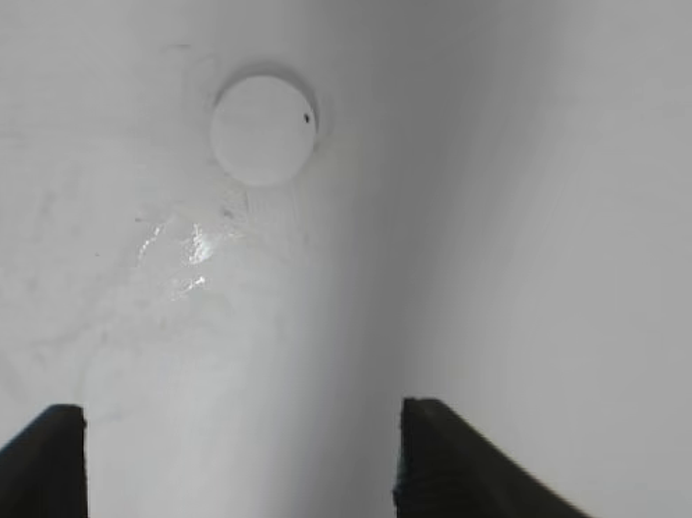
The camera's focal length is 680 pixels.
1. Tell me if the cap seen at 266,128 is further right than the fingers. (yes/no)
yes
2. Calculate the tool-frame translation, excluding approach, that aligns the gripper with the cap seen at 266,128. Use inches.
The gripper should go 0.5 in right and 1.2 in up.
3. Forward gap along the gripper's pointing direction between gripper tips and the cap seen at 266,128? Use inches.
6.2 in more.
